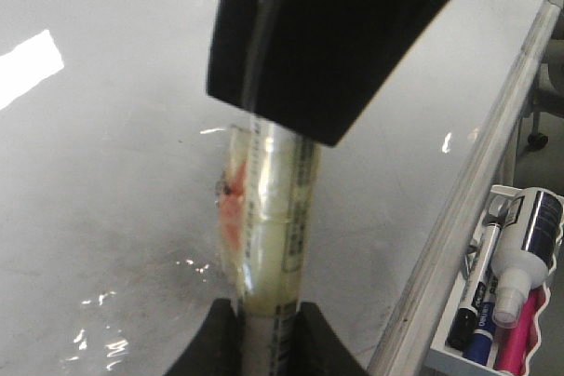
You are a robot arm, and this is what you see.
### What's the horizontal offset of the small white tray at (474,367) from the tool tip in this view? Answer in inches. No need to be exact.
right: 6

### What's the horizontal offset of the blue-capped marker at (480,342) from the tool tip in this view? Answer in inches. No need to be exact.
right: 7

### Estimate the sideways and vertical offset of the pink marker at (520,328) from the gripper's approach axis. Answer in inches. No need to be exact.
right: 8; down: 6

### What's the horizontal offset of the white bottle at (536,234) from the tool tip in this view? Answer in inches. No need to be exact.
right: 9

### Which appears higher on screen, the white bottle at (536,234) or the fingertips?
the white bottle at (536,234)

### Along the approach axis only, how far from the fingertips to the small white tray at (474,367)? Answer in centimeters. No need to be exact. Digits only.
18

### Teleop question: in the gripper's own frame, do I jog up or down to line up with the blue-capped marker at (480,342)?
down

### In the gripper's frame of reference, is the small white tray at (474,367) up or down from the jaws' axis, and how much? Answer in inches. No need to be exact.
down: 6

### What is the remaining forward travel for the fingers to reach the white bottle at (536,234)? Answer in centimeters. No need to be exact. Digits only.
26

